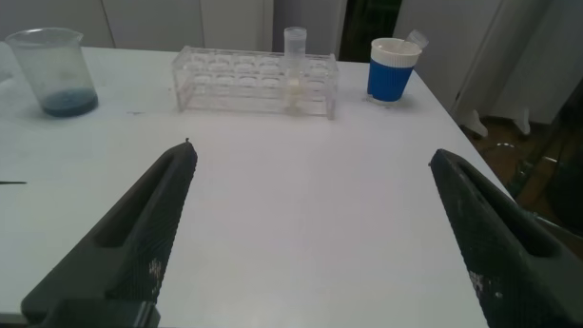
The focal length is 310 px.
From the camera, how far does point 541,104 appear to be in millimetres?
1776

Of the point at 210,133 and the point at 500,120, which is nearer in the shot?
the point at 210,133

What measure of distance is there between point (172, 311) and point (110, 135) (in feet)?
0.911

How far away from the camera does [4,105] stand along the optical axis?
460mm

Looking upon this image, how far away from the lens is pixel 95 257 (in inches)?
2.78

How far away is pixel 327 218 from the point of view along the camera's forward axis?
325mm

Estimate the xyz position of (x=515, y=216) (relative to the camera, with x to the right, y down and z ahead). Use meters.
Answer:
(0.063, 0.015, 0.086)

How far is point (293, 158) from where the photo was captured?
1.307 feet

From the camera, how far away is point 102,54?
0.628 metres

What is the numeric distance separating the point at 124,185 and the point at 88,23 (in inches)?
50.43

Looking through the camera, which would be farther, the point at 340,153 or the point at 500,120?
the point at 500,120

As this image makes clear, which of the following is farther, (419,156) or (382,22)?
(382,22)

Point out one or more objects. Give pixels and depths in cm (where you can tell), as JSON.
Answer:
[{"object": "tube", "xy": [295, 66], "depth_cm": 46.2}, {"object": "beaker", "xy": [51, 72]}]

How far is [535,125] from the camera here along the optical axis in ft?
6.084

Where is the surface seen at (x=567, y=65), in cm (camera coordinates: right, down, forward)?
(145.7, -52.2, 164.2)

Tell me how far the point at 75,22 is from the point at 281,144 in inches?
52.08

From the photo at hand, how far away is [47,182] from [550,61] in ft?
7.137

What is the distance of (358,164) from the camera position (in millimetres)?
395
